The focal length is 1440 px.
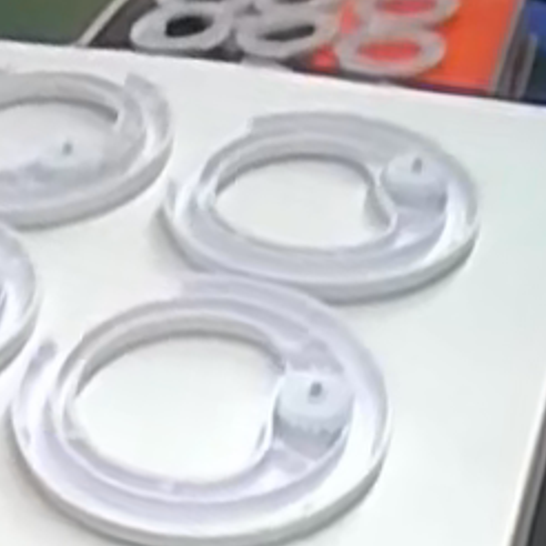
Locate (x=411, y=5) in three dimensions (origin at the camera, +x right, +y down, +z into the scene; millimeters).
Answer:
(169, -326, 1761)

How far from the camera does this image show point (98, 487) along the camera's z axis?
1.589 feet

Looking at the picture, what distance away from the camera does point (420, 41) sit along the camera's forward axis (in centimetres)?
174.0

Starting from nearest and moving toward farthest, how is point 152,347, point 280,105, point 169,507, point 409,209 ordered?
point 169,507 < point 152,347 < point 409,209 < point 280,105

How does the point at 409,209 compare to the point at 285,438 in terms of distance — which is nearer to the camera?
the point at 285,438

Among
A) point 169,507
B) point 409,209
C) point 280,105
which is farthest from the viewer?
point 280,105

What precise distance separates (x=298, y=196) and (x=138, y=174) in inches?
2.81

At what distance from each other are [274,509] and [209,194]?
0.18 meters

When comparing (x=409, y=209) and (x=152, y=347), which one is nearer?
(x=152, y=347)

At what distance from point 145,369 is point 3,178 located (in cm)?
13.8

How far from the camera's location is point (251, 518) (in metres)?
0.48

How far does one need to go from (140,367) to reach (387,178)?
14.8 cm

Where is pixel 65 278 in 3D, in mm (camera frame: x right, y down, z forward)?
(-83, 2, 574)

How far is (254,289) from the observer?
570 millimetres

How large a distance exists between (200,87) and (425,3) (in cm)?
110.2

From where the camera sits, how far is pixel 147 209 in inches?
24.19

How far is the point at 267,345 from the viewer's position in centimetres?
55.1

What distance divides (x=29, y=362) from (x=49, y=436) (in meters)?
0.04

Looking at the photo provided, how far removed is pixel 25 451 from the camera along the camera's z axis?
49.3 cm

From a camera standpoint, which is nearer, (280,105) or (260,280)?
(260,280)

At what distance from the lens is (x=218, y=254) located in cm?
58.6

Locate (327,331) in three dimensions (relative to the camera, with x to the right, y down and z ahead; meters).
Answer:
(0.020, 0.022, 0.553)

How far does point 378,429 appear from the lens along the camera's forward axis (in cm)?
51.0
